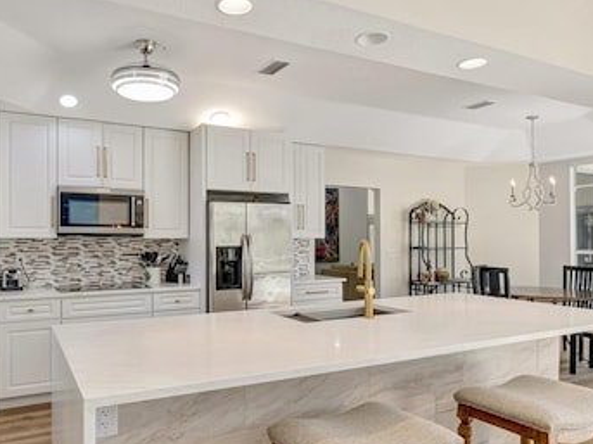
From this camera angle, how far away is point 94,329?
6.66 ft

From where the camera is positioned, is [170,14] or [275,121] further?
[275,121]

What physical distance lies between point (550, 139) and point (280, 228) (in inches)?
141

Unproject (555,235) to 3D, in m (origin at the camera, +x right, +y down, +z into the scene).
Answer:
(3.31, 0.20, 6.76)

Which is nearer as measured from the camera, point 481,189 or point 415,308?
point 415,308

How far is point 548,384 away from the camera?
7.39ft

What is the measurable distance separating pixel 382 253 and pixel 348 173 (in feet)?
3.69

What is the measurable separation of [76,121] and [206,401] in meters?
3.18

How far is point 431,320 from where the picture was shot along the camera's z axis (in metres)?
2.39

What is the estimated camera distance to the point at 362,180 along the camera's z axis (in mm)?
6316

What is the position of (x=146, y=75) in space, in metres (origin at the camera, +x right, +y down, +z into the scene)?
(-0.85, -0.82, 2.69)

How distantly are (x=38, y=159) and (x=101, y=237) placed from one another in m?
0.89

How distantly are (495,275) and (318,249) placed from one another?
2678 millimetres

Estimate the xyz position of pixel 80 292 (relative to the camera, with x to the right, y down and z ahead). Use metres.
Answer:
(-1.78, 0.58, 3.82)

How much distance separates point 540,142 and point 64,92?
5377 mm

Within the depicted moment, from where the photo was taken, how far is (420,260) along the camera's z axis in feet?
22.0

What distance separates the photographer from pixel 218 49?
3.46 meters

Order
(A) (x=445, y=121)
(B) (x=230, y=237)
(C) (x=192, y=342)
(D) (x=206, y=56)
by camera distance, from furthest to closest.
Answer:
(A) (x=445, y=121) > (B) (x=230, y=237) > (D) (x=206, y=56) > (C) (x=192, y=342)

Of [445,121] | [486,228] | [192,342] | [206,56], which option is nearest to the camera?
[192,342]

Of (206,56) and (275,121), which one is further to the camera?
(275,121)

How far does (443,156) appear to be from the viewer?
6.58 metres

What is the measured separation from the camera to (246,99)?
454 cm

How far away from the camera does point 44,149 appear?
12.9ft
